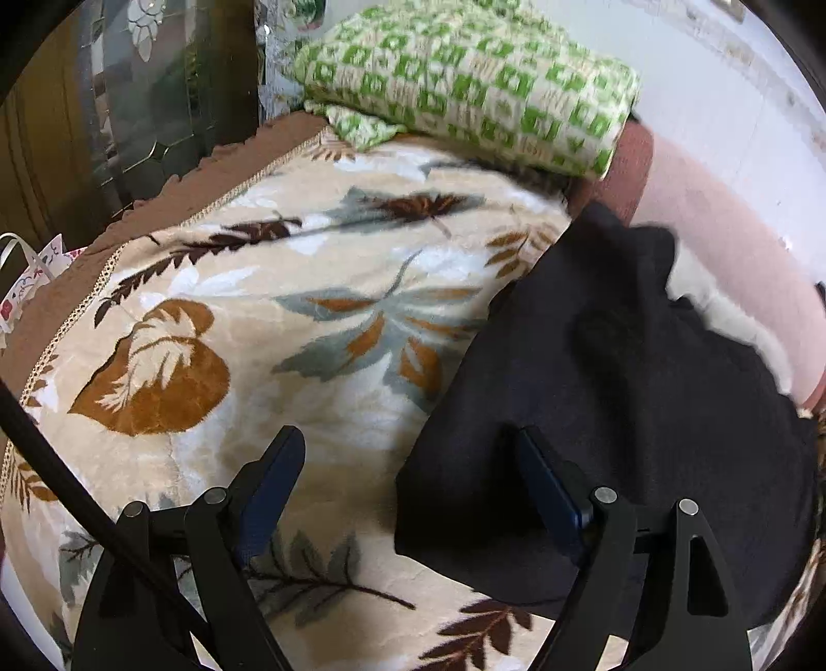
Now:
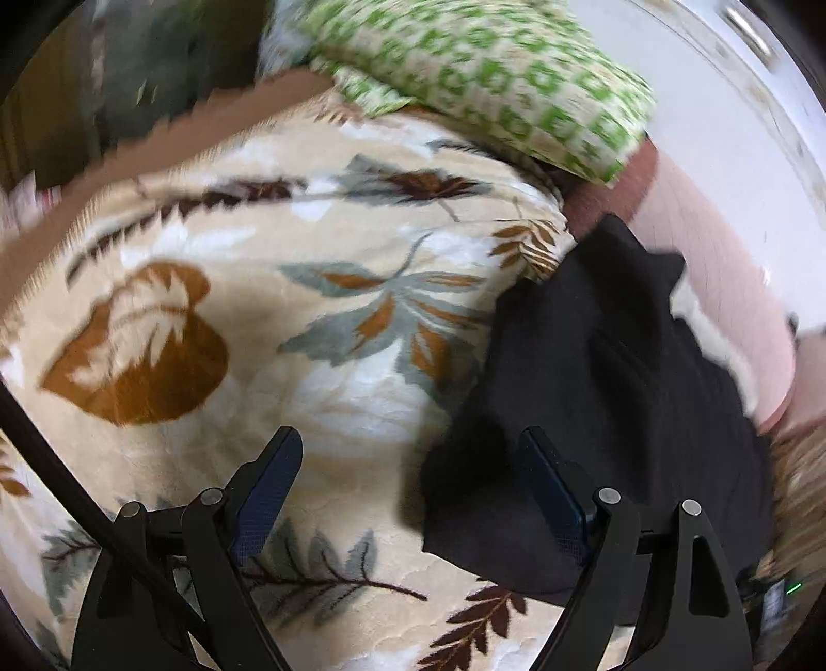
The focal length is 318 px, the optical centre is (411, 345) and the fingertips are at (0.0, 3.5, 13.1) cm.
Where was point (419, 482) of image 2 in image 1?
[395, 487]
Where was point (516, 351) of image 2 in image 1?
[491, 350]
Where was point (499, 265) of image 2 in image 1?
[495, 274]
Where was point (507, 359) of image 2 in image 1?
[482, 359]
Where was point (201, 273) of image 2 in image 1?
[206, 308]
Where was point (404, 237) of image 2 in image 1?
[396, 258]
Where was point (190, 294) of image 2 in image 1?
[196, 326]
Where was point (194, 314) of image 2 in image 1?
[200, 342]
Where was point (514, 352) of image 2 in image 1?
[489, 351]
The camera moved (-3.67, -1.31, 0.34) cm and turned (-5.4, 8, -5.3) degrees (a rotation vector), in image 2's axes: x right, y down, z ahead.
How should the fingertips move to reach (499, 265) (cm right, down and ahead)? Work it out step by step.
In image 1: (495, 274)
Lens distortion: small
With the camera's turn undone = (495, 274) rotated by (5.4, -8, 5.3) degrees = (458, 250)
Parallax in x = 458 - 499 = -41 px
Pixels from centre = 458 - 411 = 47 px
Depth = (focal length · move right - pixels from centre · move ahead) / parallax = (318 · (-3.67) - 47 · 0.34) / (-41) = (-1167.06 - 15.98) / (-41) = -1183.04 / (-41) = 28.9 cm
Right of the camera ≈ 8.5 cm
Down from the camera ≈ -7.6 cm
From the fingertips = (right, down, depth) - fingertips = (8.5, -7.6, 28.9) - (0.0, 3.5, 13.1) = (8.5, -11.1, 15.8) cm
Would closing now pinch that exact spot? no
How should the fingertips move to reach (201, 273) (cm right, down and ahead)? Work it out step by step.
In image 1: (206, 308)
Lens distortion: significant, but it mostly cancels in the depth
With the camera's turn undone = (206, 308) rotated by (5.4, -8, 5.3) degrees = (138, 248)
Parallax in x = 138 - 201 = -63 px
Pixels from centre = 138 - 411 = -273 px
Depth = (focal length · move right - pixels from centre · move ahead) / parallax = (318 · (-3.67) - (-273) · 0.34) / (-63) = (-1167.06 - (-92.82)) / (-63) = -1074.24 / (-63) = 17.1 cm
Right of the camera ≈ -13.7 cm
Down from the camera ≈ -4.7 cm
From the fingertips = (right, down, depth) - fingertips = (-13.7, -4.7, 17.1) - (0.0, 3.5, 13.1) = (-13.7, -8.2, 4.0) cm
Would closing now pinch that exact spot? no
